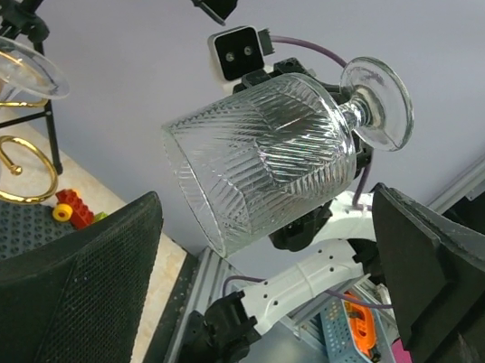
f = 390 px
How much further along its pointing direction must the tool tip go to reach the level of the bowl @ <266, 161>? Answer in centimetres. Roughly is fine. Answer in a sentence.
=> The bowl @ <266, 161> lies ahead of the gripper tips, along the gripper axis, by 2 cm.
